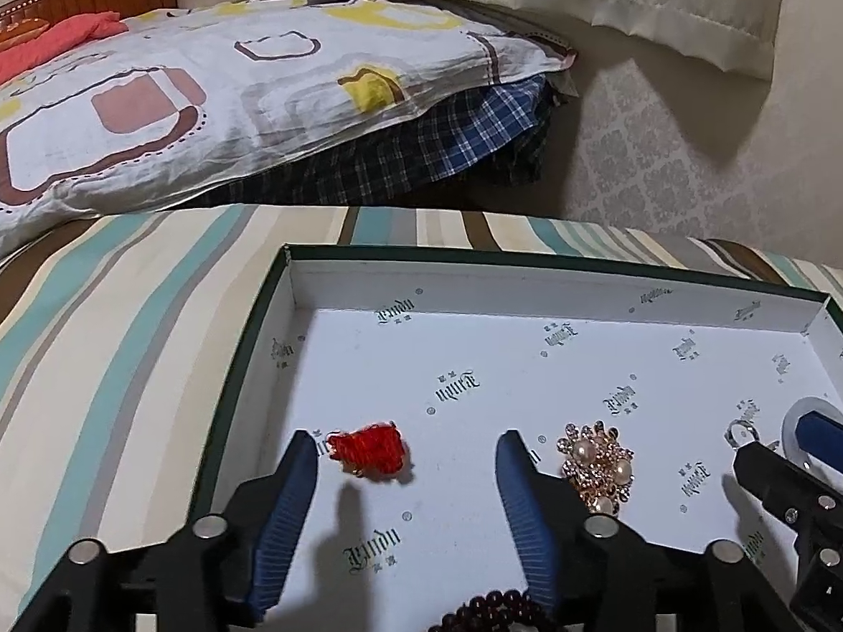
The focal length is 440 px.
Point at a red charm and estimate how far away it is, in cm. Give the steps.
Location: (373, 447)
Endpoints: (335, 460), (404, 445)
Span in the image = sqrt((404 - 335)^2 + (460 - 445)^2) = 71 px
Real span ≈ 2.5 cm
Distance from the camera = focal length * real span / span in the image = 440 * 2.5 / 71 = 15.5 cm
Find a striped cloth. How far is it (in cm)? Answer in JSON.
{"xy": [42, 412], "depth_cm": 14.9}
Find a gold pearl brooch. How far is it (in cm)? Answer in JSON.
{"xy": [596, 466], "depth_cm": 13.5}
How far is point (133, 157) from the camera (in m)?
0.340
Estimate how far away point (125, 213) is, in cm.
33.2
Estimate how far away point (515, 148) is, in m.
0.827
